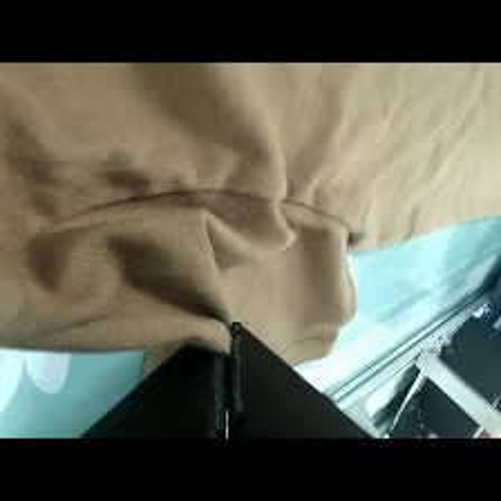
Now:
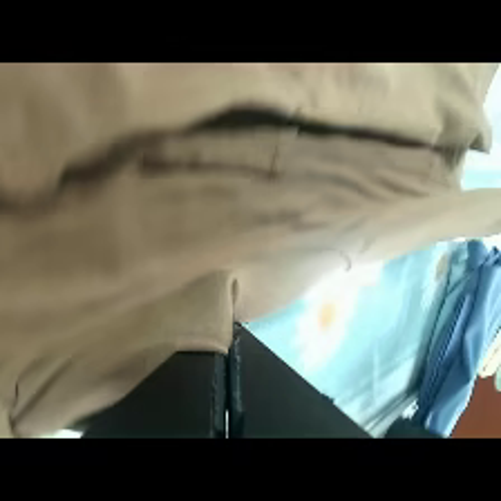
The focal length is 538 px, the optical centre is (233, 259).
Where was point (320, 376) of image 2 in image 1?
[420, 248]
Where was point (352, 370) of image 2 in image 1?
[448, 249]
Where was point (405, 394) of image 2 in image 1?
[479, 293]
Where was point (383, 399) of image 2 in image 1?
[459, 292]
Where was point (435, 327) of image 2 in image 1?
out of view
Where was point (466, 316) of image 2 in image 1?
out of view
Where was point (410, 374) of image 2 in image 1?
[489, 270]
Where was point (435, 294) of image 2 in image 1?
out of view
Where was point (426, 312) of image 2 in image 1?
out of view
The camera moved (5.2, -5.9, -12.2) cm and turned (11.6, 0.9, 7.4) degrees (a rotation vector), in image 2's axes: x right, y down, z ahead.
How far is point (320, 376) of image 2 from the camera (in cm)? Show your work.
Match in image 1: (420, 248)
Lens distortion: small
Corrected for the turn = (420, 248) rotated by (-11.6, -0.9, -7.4) degrees = (417, 334)
Shift in x = 417 - 320 = 97 px
Pixels from centre = 417 - 233 = 184 px
Depth = (focal length * move right - pixels from centre * move ahead) / shift = (538 * 5.2 - 184 * (-12.2)) / 97 = (2797.6 - (-2244.8)) / 97 = 5042.4 / 97 = 52.0 cm
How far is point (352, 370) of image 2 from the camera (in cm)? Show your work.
Match in image 1: (448, 249)
Lens distortion: small
Corrected for the turn = (448, 249) rotated by (-11.6, -0.9, -7.4) degrees = (445, 331)
Shift in x = 445 - 352 = 93 px
Pixels from centre = 445 - 233 = 212 px
Depth = (focal length * move right - pixels from centre * move ahead) / shift = (538 * 5.2 - 212 * (-12.2)) / 93 = (2797.6 - (-2586.4)) / 93 = 5384 / 93 = 57.9 cm
